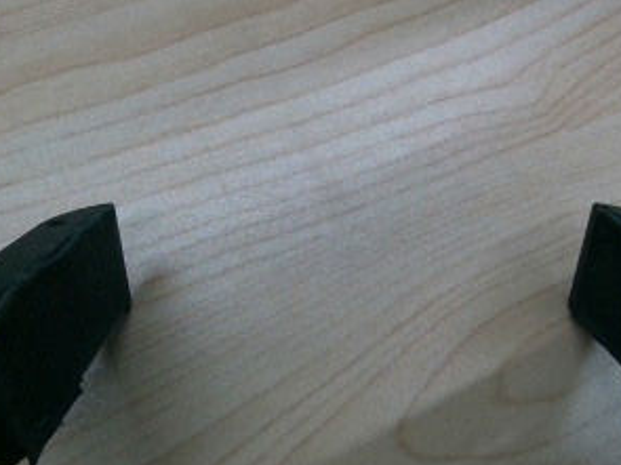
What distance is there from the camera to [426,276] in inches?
3.86

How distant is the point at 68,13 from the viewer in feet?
0.420

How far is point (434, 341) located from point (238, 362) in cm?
4.0

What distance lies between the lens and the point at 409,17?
0.416 ft

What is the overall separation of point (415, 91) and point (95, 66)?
3.31 inches

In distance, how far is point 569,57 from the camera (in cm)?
12.1

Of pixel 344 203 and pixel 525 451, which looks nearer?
pixel 525 451

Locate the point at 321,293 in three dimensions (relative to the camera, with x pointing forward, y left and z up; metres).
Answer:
(0.097, -0.002, -0.013)

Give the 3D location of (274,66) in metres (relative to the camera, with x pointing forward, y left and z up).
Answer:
(0.120, 0.009, 0.044)

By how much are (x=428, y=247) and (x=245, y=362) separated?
4.6 centimetres

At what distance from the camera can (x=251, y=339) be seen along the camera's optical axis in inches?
3.67

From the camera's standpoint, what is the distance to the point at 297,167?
109 mm

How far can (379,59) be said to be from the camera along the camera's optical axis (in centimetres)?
12.1

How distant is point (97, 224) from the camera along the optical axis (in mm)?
75

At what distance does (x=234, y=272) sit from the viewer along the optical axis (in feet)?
0.324

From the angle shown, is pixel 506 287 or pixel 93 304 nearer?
pixel 93 304

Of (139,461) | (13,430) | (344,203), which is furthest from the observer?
(344,203)

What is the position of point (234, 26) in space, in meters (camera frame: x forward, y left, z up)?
(0.126, 0.021, 0.057)

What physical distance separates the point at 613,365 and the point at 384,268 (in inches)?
1.96

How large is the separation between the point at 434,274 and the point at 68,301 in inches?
2.74

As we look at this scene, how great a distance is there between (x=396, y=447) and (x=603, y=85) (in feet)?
0.344

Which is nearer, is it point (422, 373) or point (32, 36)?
point (422, 373)

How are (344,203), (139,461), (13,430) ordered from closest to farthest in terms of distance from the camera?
(13,430), (139,461), (344,203)
